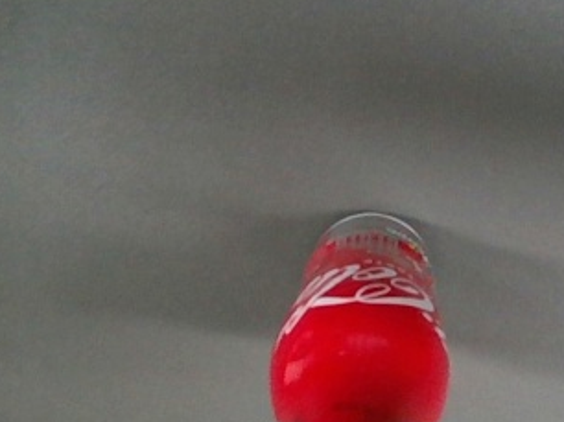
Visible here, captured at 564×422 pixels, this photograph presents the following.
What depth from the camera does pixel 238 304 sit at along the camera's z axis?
32.4cm

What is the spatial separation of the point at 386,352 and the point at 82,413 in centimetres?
22.4

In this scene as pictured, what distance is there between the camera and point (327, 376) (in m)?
0.17

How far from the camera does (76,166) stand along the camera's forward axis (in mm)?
321

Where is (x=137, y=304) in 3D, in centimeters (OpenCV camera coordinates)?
(-6.4, 4.3, 33.2)

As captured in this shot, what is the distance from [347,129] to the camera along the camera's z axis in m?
0.30

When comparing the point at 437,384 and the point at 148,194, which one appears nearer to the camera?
the point at 437,384

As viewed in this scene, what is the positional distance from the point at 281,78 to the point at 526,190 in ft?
0.37

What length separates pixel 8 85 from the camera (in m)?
0.32

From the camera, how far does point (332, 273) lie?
0.21 m

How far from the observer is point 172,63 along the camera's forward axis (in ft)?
0.99

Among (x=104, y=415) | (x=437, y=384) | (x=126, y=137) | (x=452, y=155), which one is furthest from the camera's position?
(x=104, y=415)

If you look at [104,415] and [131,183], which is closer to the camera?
[131,183]

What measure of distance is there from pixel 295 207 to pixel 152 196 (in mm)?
63

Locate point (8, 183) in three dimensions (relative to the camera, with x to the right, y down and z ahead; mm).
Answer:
(-117, -12, 327)

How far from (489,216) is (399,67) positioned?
74mm

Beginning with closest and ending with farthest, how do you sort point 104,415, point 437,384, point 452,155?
point 437,384 < point 452,155 < point 104,415

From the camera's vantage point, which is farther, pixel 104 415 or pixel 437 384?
pixel 104 415

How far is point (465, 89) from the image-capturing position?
0.939 feet

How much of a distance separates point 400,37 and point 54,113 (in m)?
0.15

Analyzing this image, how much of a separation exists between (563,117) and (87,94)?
19.9 centimetres

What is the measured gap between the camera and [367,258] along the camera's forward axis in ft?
0.72

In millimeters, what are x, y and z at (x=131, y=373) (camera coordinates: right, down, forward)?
(-68, 76, 341)
